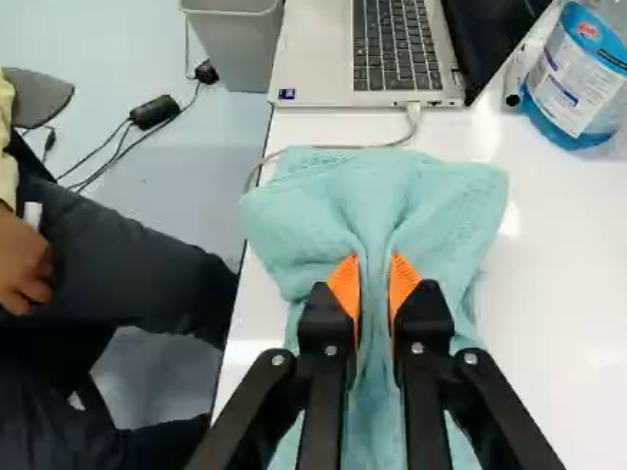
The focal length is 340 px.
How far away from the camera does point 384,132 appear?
1.167 ft

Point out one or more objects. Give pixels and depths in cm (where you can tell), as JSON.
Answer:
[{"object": "grey bin", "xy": [230, 23], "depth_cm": 126.7}, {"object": "pale cable", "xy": [364, 147]}, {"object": "green towel", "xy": [452, 206], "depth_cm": 21.2}, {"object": "open laptop", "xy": [312, 40], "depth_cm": 42.7}]

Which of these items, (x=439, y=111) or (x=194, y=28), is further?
(x=194, y=28)

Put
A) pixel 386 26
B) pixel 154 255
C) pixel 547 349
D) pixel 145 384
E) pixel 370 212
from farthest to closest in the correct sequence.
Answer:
1. pixel 145 384
2. pixel 154 255
3. pixel 386 26
4. pixel 547 349
5. pixel 370 212

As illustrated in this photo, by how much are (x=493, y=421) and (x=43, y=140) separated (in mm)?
1924

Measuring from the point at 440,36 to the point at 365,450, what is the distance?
45.6 centimetres

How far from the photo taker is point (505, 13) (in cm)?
31.1

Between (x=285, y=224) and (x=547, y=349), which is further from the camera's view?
(x=547, y=349)

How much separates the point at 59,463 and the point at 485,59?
672 millimetres

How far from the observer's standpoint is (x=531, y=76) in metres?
0.326

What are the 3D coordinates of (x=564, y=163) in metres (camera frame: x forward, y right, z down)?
(0.312, 0.257, -0.073)

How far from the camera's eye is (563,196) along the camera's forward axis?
295 millimetres

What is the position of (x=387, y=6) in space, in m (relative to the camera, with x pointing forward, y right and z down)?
(0.453, 0.103, -0.322)

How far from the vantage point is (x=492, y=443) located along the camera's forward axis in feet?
0.327

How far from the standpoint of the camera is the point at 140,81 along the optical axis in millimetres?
1704

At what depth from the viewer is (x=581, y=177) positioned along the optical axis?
0.990 feet

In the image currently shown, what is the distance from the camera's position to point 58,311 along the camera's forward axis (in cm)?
51.4

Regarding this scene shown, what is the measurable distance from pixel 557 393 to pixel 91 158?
66.66 inches
